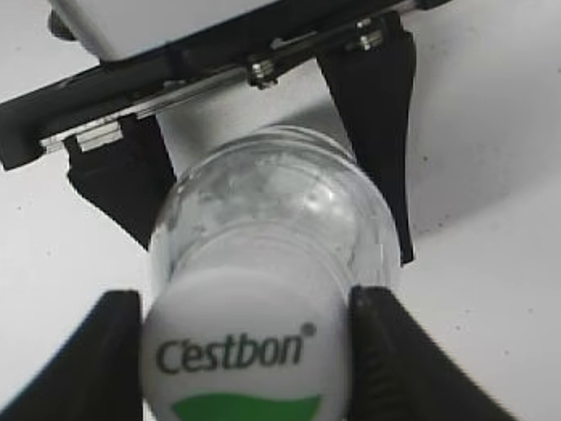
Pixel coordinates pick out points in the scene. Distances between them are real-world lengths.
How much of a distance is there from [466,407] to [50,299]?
0.794 ft

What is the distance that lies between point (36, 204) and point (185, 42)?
0.426 ft

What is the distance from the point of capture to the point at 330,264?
0.395 ft

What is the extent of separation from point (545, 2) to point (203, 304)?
20.5 cm

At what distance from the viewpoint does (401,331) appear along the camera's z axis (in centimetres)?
10.2

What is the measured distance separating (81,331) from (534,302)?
21.5 cm

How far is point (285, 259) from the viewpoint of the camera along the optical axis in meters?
0.112

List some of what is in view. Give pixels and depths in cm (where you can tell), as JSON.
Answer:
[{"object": "bottle shoulder", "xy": [286, 204]}, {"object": "cap", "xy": [243, 376], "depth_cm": 10.6}]

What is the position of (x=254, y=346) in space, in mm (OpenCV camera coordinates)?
(-3, 18, 106)

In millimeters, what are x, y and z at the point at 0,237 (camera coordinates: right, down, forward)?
(-107, 10, 300)

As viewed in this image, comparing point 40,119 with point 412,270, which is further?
point 412,270

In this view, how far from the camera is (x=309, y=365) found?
0.106m

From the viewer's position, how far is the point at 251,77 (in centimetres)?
21.2

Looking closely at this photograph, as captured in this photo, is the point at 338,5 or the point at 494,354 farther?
the point at 494,354

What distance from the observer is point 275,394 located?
10.6cm

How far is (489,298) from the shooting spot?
0.285 metres

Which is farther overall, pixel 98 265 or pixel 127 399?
pixel 98 265

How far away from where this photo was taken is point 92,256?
0.976 ft
